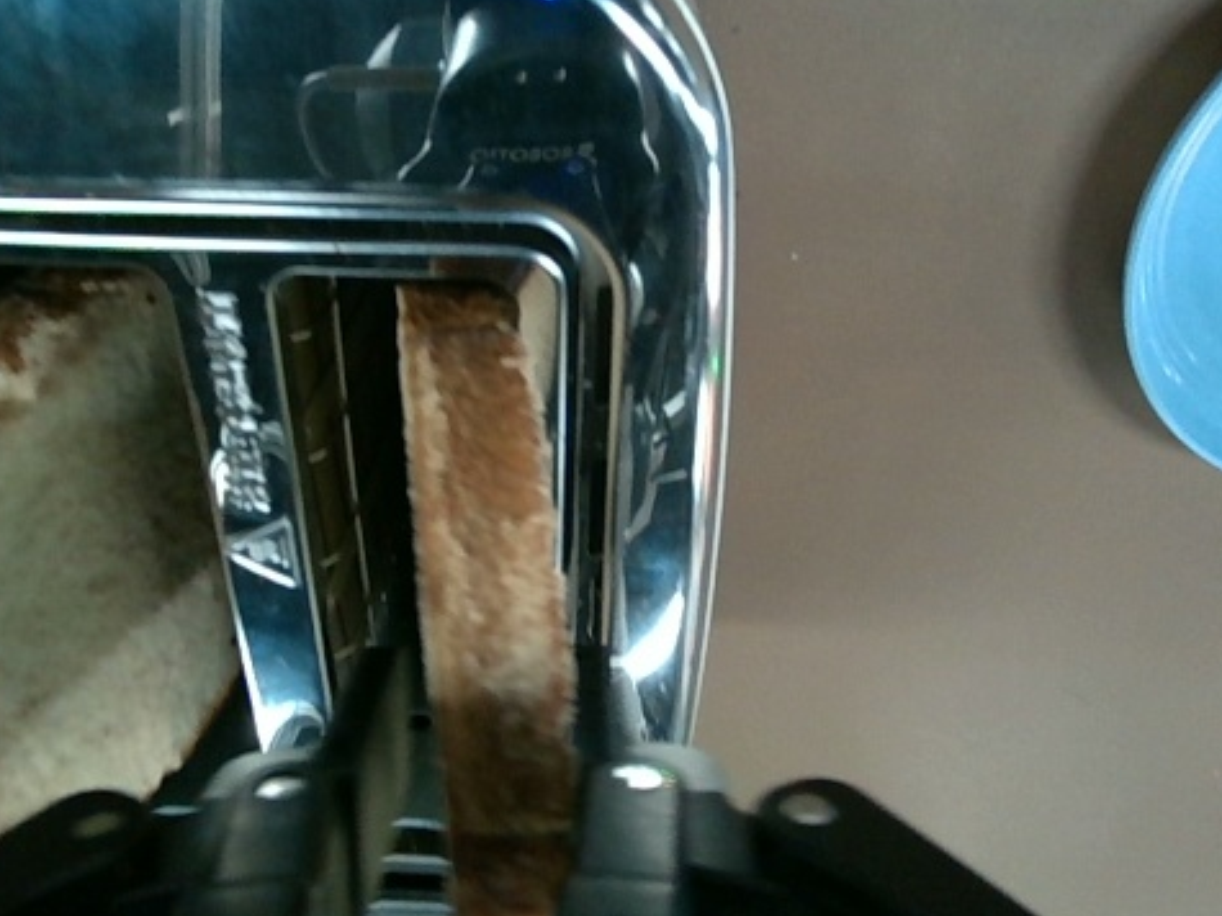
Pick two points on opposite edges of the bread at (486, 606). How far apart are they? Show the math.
Actual span ≈ 1.7 cm
Endpoints: (420, 614), (563, 599)
Span in pixels = sqrt((563 - 420)^2 + (614 - 599)^2) = 144 px
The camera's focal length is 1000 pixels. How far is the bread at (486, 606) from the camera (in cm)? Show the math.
Distance = focal length * actual span / span in pixels = 1000 * 1.7 / 144 = 11.8 cm
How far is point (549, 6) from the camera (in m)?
0.12
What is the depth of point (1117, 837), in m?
0.47
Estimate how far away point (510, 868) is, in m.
0.12
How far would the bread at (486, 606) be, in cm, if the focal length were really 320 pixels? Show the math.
Distance = focal length * actual span / span in pixels = 320 * 1.7 / 144 = 3.8 cm
